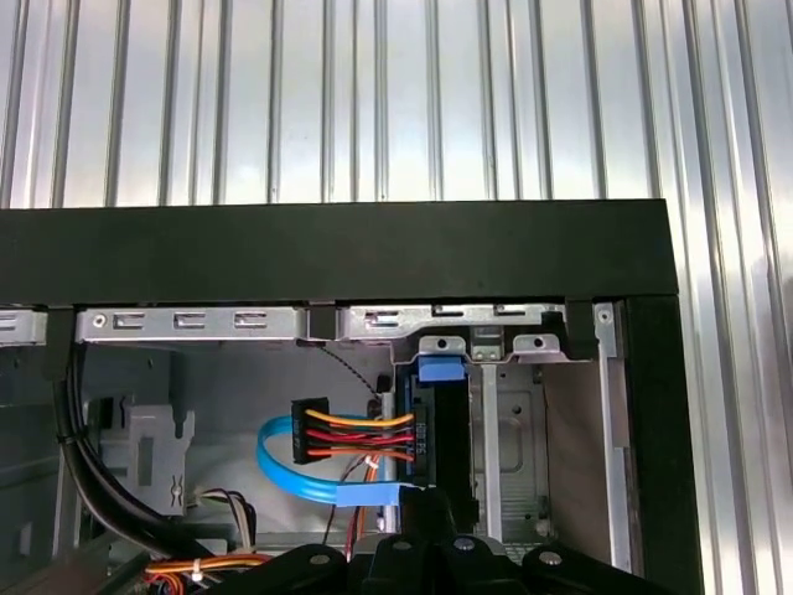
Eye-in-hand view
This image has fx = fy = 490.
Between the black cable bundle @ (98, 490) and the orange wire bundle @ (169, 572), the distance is 5.3 cm.
